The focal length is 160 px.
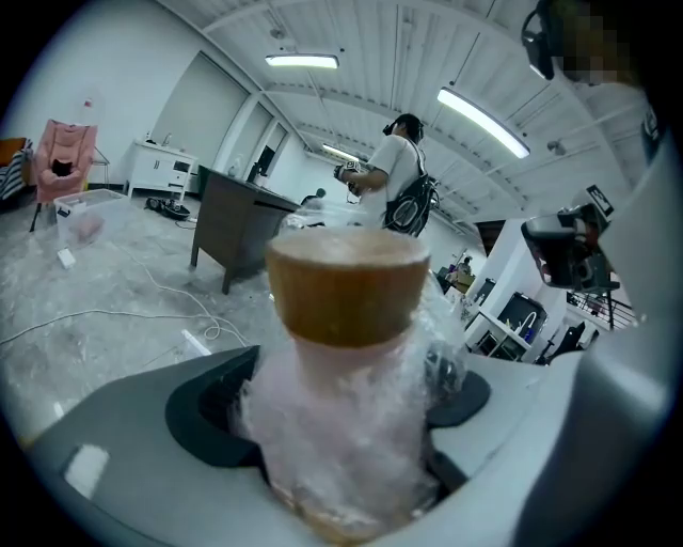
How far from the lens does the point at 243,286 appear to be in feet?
4.026

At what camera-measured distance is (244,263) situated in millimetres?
1077

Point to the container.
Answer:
[344, 385]

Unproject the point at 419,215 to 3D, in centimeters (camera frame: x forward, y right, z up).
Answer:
(78.5, 43.9, 30.2)

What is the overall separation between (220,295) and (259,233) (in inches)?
20.87

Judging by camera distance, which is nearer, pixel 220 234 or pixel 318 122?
pixel 220 234

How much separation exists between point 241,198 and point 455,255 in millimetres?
6404

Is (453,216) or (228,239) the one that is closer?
(228,239)

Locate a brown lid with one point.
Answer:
[348, 286]

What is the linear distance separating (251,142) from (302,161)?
217.9cm

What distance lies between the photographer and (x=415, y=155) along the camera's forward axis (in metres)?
0.736

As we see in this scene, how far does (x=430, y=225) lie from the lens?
5083 mm

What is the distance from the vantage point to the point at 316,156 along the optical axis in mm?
4868

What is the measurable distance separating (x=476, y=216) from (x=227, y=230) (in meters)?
5.325

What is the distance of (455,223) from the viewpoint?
472.6 cm

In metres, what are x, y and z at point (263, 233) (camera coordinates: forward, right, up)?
(1.112, -0.552, 0.282)

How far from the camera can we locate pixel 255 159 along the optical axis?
3562 millimetres

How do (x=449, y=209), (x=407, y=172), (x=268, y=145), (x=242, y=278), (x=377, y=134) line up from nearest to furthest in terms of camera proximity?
(x=407, y=172) < (x=242, y=278) < (x=377, y=134) < (x=268, y=145) < (x=449, y=209)

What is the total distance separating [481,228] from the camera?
3.662 metres
